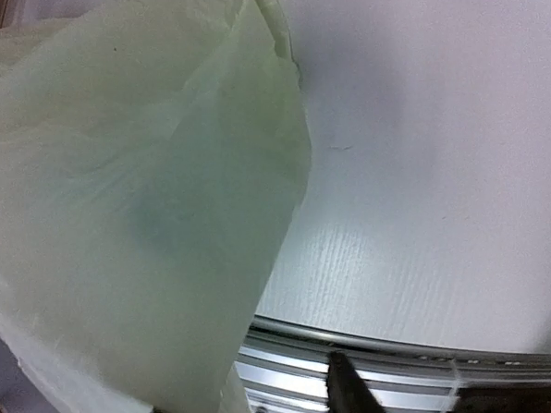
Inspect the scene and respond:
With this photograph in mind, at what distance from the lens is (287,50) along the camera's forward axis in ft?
0.73

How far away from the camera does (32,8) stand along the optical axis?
0.926ft

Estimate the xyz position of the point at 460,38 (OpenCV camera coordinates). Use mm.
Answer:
(142, -128, 191)

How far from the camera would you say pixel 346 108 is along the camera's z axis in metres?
0.22

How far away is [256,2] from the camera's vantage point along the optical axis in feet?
0.72

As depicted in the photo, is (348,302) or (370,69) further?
(348,302)

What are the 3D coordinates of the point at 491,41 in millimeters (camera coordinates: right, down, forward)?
(168, -129, 185)

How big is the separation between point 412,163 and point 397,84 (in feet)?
0.19

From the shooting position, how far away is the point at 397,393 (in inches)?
9.16

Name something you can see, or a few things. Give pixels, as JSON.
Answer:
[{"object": "film", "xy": [137, 218]}]

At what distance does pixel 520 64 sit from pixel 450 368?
0.850ft

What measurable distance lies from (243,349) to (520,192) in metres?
0.27

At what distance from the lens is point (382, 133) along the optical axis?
8.59 inches

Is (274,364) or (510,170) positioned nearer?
(510,170)

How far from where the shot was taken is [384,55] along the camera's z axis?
0.21 m

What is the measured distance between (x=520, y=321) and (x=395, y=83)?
229mm

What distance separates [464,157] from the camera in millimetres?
206
